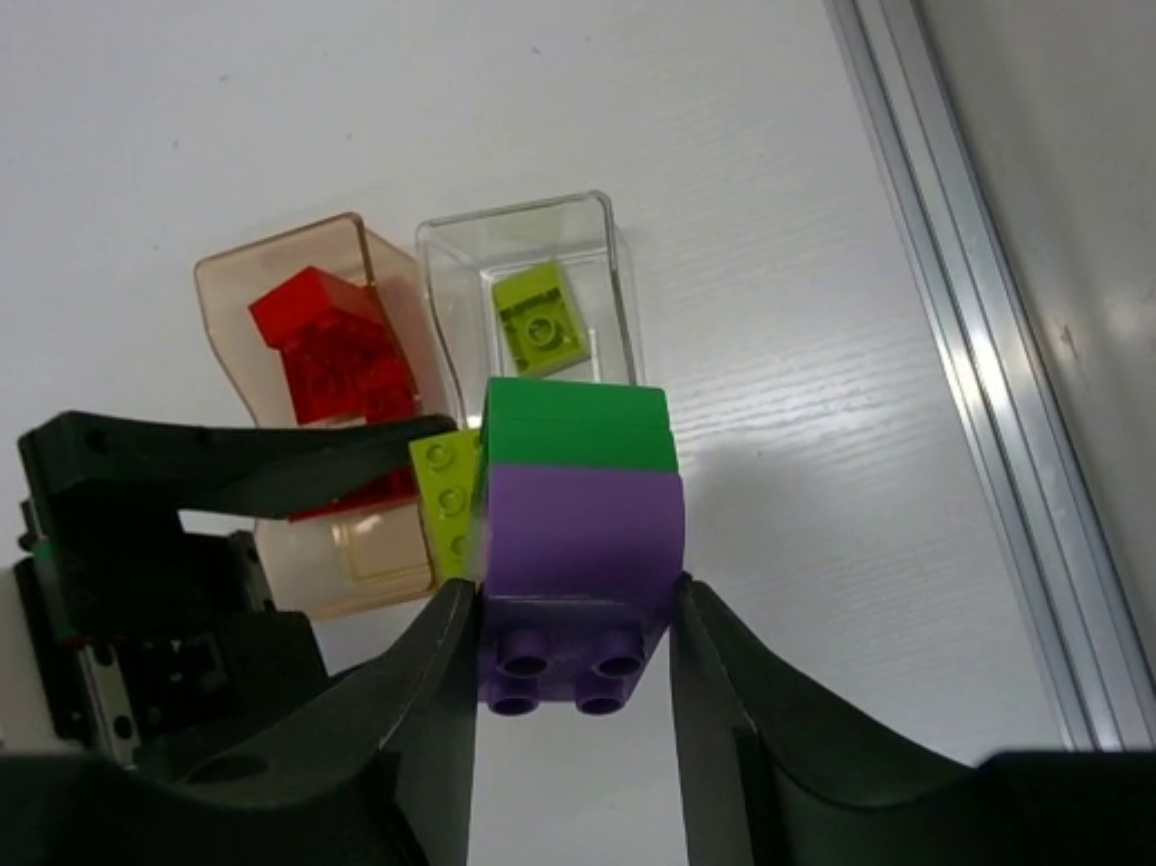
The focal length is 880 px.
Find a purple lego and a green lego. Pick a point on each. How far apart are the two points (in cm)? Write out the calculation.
Purple lego: pixel (581, 541), depth ≈ 13.9 cm
Green lego: pixel (536, 306), depth ≈ 38.8 cm
Difference across the image ≈ 8.6 cm
Depth difference = 38.8 − 13.9 = 24.9 cm
Straight-line distance = √(difference across the image² + depth difference²) = √(8.6² + 24.9²) = 26.3 cm
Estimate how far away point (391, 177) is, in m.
0.422
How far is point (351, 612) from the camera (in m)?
0.417
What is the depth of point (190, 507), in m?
0.270
